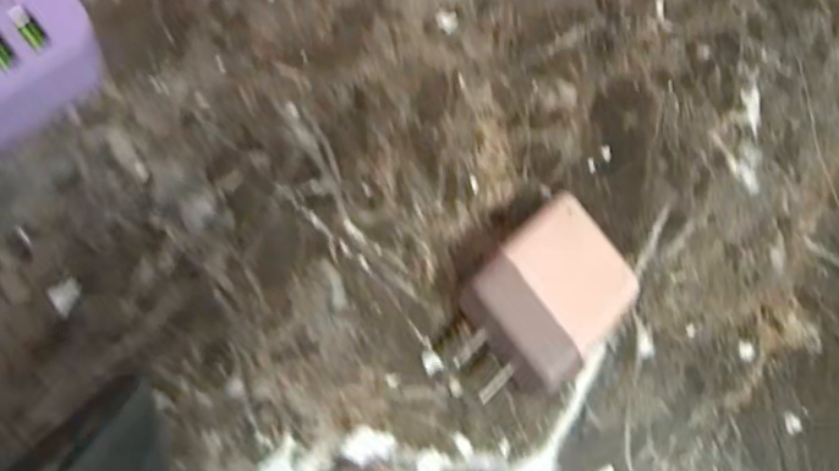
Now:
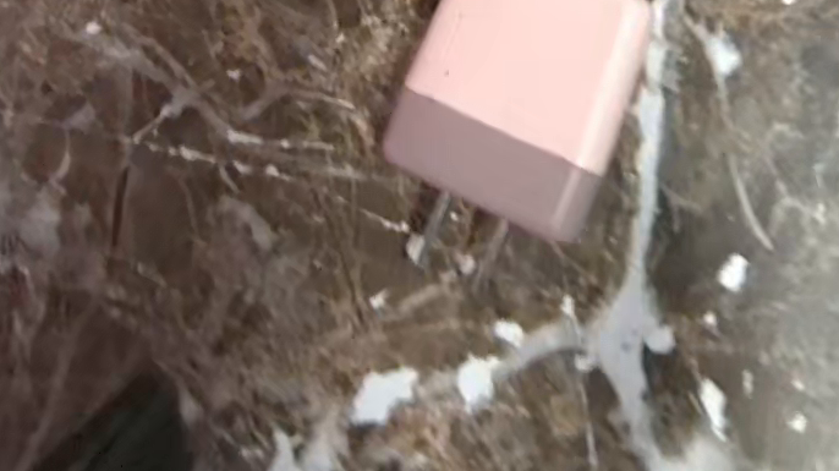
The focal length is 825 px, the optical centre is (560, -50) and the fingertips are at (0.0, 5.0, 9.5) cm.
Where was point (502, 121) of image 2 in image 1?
[549, 303]
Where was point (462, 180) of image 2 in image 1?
[513, 323]
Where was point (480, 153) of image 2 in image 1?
[529, 314]
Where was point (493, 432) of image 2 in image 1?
out of view
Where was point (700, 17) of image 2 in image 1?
[641, 314]
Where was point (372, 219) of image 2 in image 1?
[410, 327]
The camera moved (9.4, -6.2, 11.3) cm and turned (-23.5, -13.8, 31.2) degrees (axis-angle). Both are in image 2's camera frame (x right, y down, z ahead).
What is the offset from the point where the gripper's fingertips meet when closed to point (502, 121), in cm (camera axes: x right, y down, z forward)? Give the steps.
Same point in image 1: (549, 303)
Lens distortion: small
Without the rotation = (549, 303) rotated by (23.5, 13.8, -31.2) degrees = (829, -130)
Parallax in x = 829 - 502 = 327 px
Pixels from centre = 829 - 560 = 269 px
Depth = (focal length * move right - pixels from centre * move ahead) / parallax = (825 * 9.4 - 269 * 11.3) / 327 = (7755 - 3039.7) / 327 = 4715.3 / 327 = 14.4 cm
Right of the camera ~ -1.0 cm
Down from the camera ~ 2.8 cm
Offset = (right, down, depth) - fingertips = (-1.0, 2.8, 14.4) - (0.0, 5.0, 9.5) = (-1.0, -2.2, 4.9) cm
Would closing now pinch that exact spot? no
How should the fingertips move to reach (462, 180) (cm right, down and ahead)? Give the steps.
Same point in image 1: (513, 323)
Lens distortion: small
Without the rotation = (513, 323) rotated by (23.5, 13.8, -31.2) degrees = (805, -98)
Parallax in x = 805 - 462 = 343 px
Pixels from centre = 805 - 560 = 245 px
Depth = (focal length * move right - pixels from centre * move ahead) / parallax = (825 * 9.4 - 245 * 11.3) / 343 = (7755 - 2768.5) / 343 = 4986.5 / 343 = 14.5 cm
Right of the camera ~ -1.7 cm
Down from the camera ~ 3.8 cm
Offset = (right, down, depth) - fingertips = (-1.7, 3.8, 14.5) - (0.0, 5.0, 9.5) = (-1.7, -1.2, 5.0) cm
Would closing now pinch that exact spot? no
